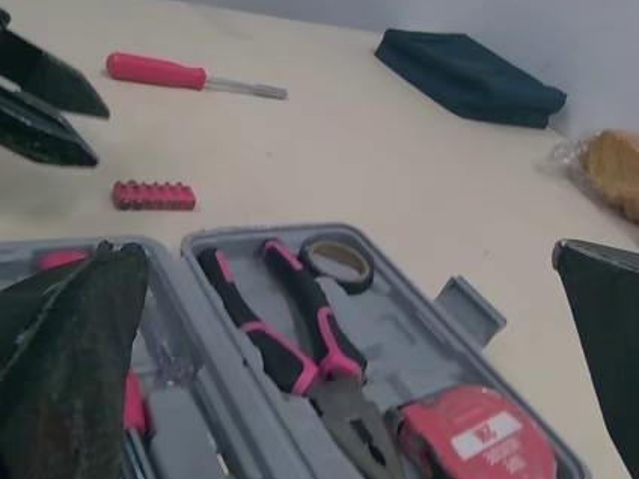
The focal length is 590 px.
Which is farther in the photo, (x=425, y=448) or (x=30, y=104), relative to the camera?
(x=30, y=104)

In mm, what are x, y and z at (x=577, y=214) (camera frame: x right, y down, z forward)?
(250, -25, 579)

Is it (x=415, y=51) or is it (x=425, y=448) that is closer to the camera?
(x=425, y=448)

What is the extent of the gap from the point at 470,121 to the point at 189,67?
1.183 ft

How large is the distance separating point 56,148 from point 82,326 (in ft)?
0.85

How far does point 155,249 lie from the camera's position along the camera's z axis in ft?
0.97

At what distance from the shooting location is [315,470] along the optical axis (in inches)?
8.75

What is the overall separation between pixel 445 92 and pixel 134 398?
0.62 metres

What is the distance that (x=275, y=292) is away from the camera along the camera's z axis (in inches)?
12.38

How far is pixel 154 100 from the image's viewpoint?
493mm

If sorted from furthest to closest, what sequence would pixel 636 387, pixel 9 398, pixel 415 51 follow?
pixel 415 51
pixel 636 387
pixel 9 398

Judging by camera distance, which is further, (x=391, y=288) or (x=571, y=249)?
(x=391, y=288)

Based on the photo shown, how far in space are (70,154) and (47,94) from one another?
0.08m

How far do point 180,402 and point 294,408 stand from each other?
4.6 centimetres

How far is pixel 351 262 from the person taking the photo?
35.5cm

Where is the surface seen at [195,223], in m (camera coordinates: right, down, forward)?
(-0.076, -0.010, 0.362)

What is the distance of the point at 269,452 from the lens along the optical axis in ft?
0.72

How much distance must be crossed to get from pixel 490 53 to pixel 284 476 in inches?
30.75

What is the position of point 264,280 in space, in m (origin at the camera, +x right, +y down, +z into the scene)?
(-0.030, 0.021, 0.321)

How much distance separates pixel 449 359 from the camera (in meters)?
0.30

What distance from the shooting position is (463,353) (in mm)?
304

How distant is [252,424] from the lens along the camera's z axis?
0.23 m

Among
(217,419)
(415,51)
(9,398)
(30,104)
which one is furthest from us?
(415,51)
